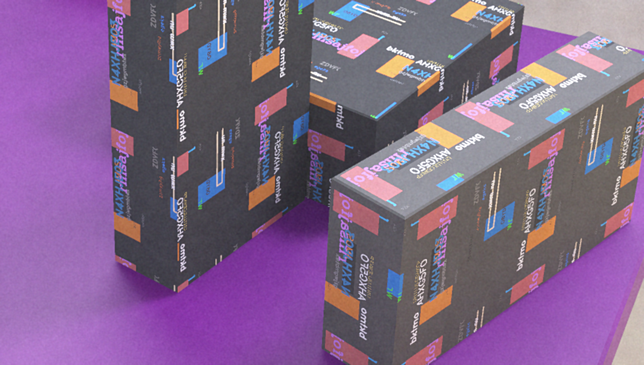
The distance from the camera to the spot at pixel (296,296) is 0.778 m.
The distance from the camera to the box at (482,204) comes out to 0.718 m.
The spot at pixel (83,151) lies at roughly 0.868 m from the camera.
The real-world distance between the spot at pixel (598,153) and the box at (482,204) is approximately 0.087 m.
